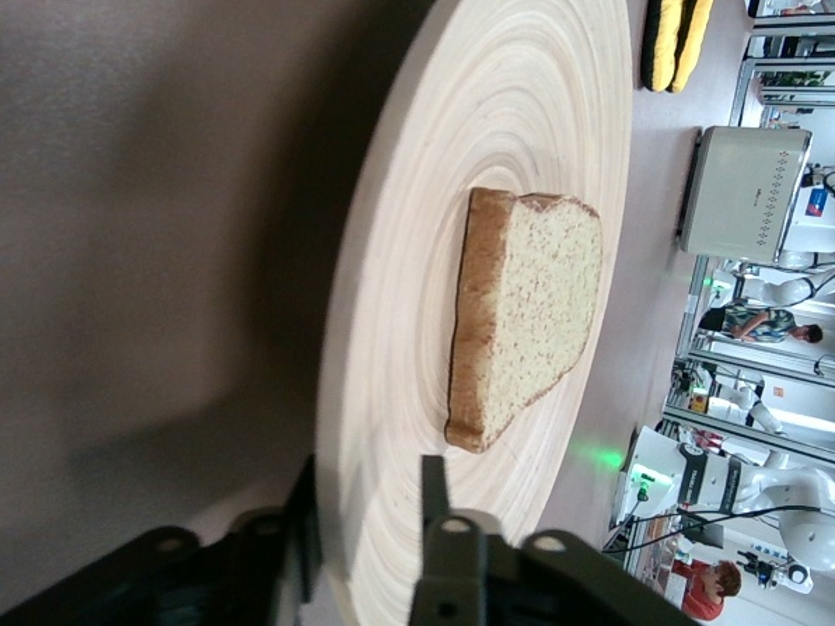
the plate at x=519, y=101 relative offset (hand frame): Right 0.056 meters / up 0.141 meters / forward 0.075 meters
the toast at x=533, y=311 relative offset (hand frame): Right 0.071 meters / up 0.048 meters / forward 0.113 meters
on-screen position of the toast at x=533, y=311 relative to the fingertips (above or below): Above
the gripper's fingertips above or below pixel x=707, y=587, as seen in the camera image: Above
